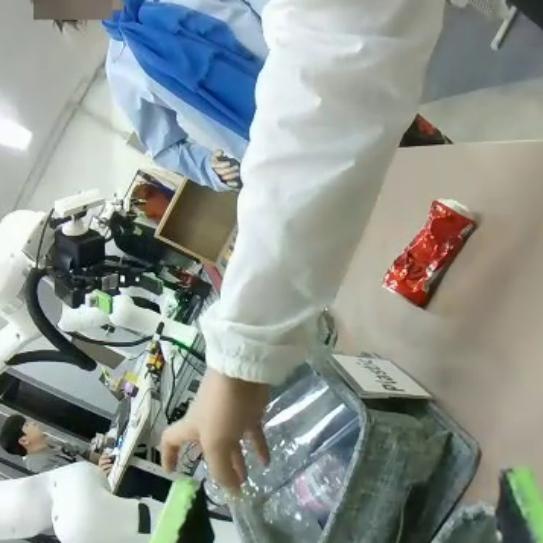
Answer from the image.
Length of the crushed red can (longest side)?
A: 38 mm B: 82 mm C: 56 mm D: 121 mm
D
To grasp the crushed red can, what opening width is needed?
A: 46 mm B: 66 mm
A
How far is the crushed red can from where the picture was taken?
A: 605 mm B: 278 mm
A
